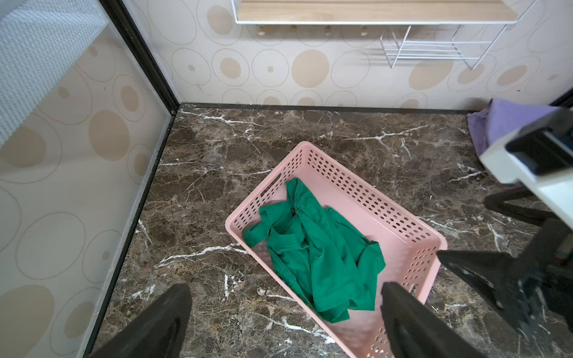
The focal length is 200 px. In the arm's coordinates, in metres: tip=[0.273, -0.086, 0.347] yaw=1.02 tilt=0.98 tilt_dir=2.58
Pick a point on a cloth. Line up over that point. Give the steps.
Cloth: at (329, 264)
Where the gripper would land: (281, 297)
Offset right in the picture: about 0.087 m
Offset up in the picture: about 0.049 m
Picture right, in the arm's axes = (cos(yaw), sin(yaw)) = (cos(1.02), sin(1.02)) = (0.523, 0.852)
Picture up, in the arm's axes = (-sin(yaw), cos(yaw)) = (-0.852, 0.523)
Move = offset right * picture right + offset up * picture up = 0.087 * (0.523, 0.852) + 0.049 * (-0.852, 0.523) = (0.004, 0.100) m
New position = tip + move = (0.273, -0.086) + (0.004, 0.100) = (0.277, 0.014) m
Length of the move = sqrt(0.004^2 + 0.100^2) = 0.100 m
Lined up to begin with (within 0.02 m)? 0.100 >= 0.02, so no
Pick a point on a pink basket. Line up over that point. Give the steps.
Pink basket: at (410, 242)
Where the gripper would land: (281, 297)
Offset right in the picture: about 0.278 m
Offset up in the picture: about 0.096 m
Picture right, in the arm's axes = (cos(yaw), sin(yaw)) = (cos(1.02), sin(1.02)) = (0.523, 0.852)
Picture up, in the arm's axes = (-sin(yaw), cos(yaw)) = (-0.852, 0.523)
Move = offset right * picture right + offset up * picture up = 0.278 * (0.523, 0.852) + 0.096 * (-0.852, 0.523) = (0.064, 0.287) m
New position = tip + move = (0.273, -0.086) + (0.064, 0.287) = (0.337, 0.201) m
Length of the move = sqrt(0.064^2 + 0.287^2) = 0.294 m
Lined up to begin with (within 0.02 m)? 0.294 >= 0.02, so no
